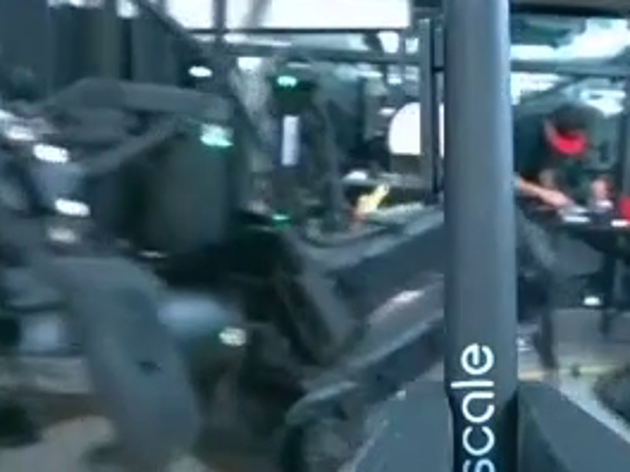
> Work out how far the black pen at (476, 344) is from the camera's viewpoint. [inches] Just the number.
3.8
> Depth estimate for the spot at pixel (387, 246), please. [inches] Just the number.
17.0
> Does the spot at pixel (320, 1) or the spot at pixel (134, 375) sit farther from the camera?
spot at pixel (320, 1)
> Is the spot at pixel (423, 323) or is the spot at pixel (318, 1) the farther one from the camera?
spot at pixel (318, 1)
> Say how far the black pen at (476, 344) is from the spot at pixel (320, 1). [inches] Just the number.
191.0
